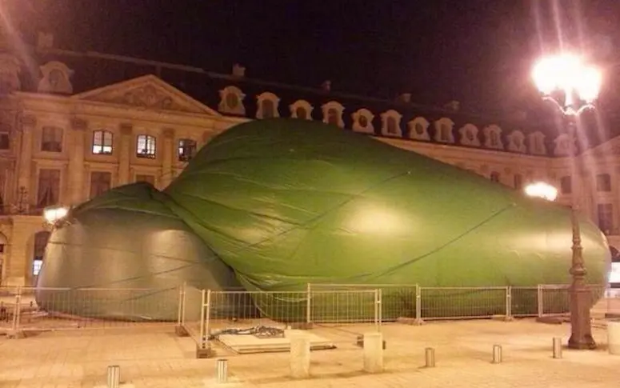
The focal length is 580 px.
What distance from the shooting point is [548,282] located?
19.4 m

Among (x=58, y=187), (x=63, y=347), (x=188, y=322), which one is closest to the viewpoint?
(x=63, y=347)

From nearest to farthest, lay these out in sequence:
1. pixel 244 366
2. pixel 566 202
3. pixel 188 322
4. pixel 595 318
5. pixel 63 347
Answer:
pixel 244 366, pixel 63 347, pixel 188 322, pixel 595 318, pixel 566 202

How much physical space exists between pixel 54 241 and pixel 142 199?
9.79ft

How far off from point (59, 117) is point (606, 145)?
49.6 meters

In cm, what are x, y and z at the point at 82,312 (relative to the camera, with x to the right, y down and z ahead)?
(-674, 350, 1722)

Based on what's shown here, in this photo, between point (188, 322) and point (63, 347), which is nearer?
point (63, 347)

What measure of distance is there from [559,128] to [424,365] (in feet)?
198

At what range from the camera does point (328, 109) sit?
52.2 m

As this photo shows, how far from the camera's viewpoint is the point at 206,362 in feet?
36.8

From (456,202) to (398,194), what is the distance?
2.08 meters

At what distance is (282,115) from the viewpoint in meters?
50.0

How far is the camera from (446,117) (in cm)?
5962

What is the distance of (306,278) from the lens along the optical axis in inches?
669

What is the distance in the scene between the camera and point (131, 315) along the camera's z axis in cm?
1705

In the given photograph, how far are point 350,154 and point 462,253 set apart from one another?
473 centimetres

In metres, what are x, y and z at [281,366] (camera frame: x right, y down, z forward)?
(-0.54, 3.22, 10.85)

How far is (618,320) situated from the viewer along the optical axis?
62.0 feet

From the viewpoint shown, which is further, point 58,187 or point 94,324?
point 58,187

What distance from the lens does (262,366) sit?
10.8m

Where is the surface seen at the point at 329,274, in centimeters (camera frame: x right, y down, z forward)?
(56, 235, 1709)

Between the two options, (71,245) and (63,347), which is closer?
(63,347)

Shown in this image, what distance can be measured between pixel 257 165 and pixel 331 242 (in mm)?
3547
